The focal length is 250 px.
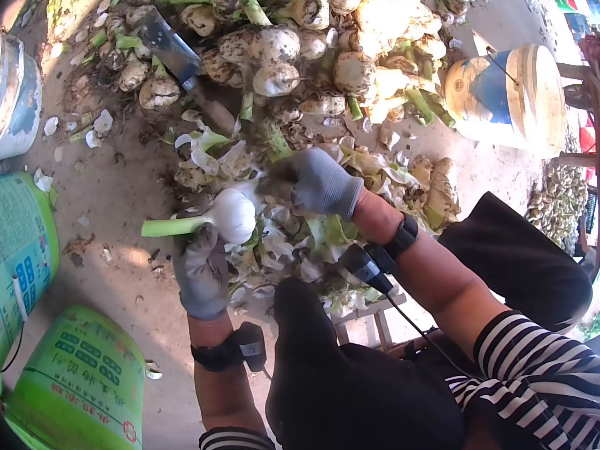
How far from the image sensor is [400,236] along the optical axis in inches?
10.62

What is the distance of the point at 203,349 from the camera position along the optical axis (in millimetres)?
272

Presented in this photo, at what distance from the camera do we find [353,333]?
2.033 ft

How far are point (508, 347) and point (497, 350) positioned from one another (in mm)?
13

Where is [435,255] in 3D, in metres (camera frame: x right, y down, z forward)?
(0.158, 0.037, 0.263)

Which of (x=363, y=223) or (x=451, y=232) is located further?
(x=451, y=232)

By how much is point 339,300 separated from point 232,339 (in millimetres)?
290

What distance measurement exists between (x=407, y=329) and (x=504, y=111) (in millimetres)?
672

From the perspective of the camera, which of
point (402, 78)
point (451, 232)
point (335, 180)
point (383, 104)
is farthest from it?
point (451, 232)

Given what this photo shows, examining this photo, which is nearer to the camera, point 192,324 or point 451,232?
point 192,324

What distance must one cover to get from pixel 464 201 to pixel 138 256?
2.689ft

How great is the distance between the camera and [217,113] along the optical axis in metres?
0.340

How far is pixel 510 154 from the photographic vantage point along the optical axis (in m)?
0.631

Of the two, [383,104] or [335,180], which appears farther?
[383,104]

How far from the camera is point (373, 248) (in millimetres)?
282

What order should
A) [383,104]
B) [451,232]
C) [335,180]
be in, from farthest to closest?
[451,232] > [383,104] > [335,180]

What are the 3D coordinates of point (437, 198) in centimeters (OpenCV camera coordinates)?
(30.1, -5.6, 49.4)

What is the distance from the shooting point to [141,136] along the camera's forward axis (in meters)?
0.341

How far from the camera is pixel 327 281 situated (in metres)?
0.485

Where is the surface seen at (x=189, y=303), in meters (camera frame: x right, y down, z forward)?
(-0.132, 0.092, 0.267)

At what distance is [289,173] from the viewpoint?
0.921 feet

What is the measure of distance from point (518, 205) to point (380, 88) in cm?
88.4

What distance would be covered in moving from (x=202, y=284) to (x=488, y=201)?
0.542 meters
